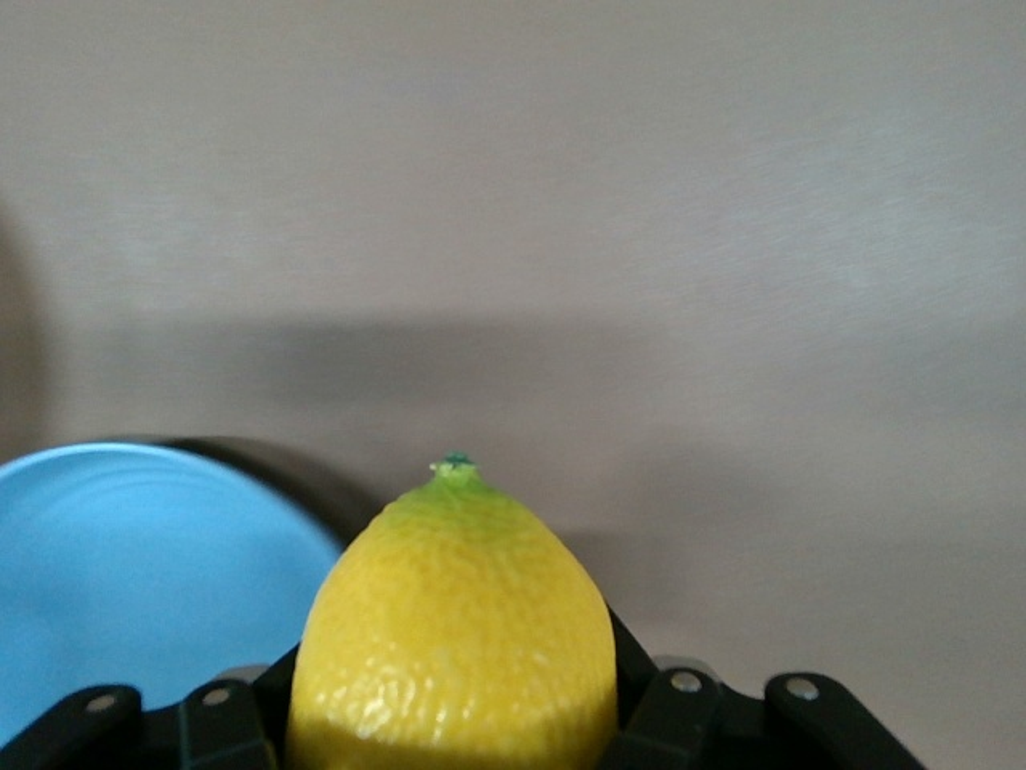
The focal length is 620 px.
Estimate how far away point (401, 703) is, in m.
0.093
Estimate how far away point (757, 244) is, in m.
0.195
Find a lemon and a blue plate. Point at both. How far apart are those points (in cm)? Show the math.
Lemon: pixel (457, 650), depth ≈ 9.5 cm
Blue plate: pixel (157, 570), depth ≈ 22.8 cm
Gap across the image ≈ 12.7 cm
Depth gap = 22.8 - 9.5 = 13.3 cm
Straight-line distance = √(gap across the image² + depth gap²) = √(12.7² + 13.3²) = 18.4 cm
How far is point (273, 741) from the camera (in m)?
0.089
